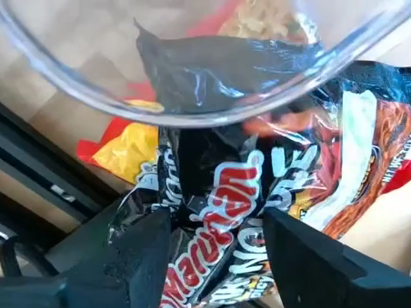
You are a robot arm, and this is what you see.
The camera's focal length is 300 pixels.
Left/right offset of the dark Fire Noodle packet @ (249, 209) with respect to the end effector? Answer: For the fingers to line up with the dark Fire Noodle packet @ (249, 209), the hand should shift 1.1 cm right.
